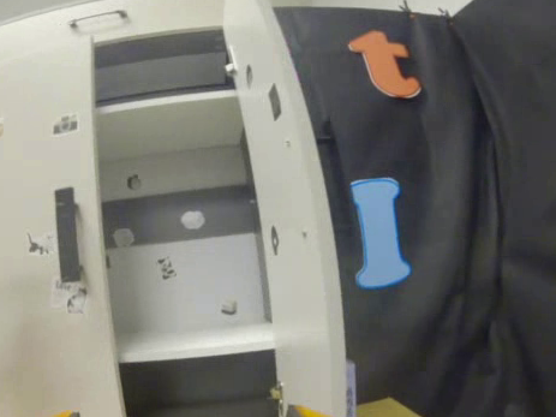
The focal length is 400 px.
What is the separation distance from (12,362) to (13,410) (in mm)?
101

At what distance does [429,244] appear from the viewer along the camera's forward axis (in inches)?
39.52

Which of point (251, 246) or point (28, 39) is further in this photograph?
point (251, 246)

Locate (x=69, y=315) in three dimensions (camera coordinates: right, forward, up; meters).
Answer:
(-0.306, 0.489, -0.178)

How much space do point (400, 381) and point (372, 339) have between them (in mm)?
191

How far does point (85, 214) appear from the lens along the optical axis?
0.53 m

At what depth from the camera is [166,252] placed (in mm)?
853

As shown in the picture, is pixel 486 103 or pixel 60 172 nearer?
pixel 60 172

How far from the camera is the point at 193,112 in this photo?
0.69 m

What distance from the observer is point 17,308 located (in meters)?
0.47

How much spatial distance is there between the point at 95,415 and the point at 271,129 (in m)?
0.53

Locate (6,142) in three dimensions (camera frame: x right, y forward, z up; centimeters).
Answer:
(-44.5, 52.7, 14.5)

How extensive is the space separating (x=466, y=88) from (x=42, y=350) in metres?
1.34

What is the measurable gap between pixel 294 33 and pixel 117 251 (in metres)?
0.90

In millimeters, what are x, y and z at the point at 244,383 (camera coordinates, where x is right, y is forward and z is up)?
(-64, 848, -480)

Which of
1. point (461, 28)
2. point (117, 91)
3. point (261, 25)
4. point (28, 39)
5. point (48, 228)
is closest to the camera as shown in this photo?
point (261, 25)

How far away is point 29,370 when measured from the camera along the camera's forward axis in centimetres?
45.6

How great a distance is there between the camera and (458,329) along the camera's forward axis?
1000 mm

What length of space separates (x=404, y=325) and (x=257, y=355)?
1.365 ft

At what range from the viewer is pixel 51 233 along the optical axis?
0.51 m

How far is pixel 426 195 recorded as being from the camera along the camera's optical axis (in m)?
1.03

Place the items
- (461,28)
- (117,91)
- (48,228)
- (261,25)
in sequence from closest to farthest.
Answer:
(261,25)
(48,228)
(117,91)
(461,28)

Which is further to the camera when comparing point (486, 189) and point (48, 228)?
point (486, 189)
